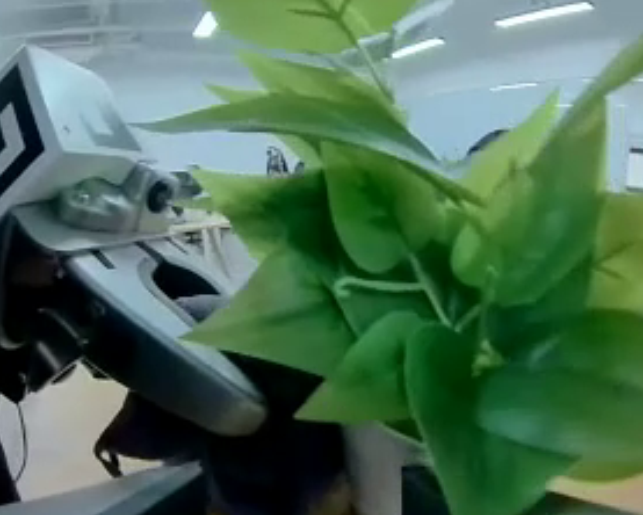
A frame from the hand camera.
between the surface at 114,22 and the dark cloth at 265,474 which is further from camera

the surface at 114,22

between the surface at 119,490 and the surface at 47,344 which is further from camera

the surface at 47,344

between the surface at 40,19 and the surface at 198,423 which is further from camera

the surface at 40,19

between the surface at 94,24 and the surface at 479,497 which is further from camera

the surface at 94,24

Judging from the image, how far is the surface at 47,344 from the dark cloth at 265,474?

4.6 inches

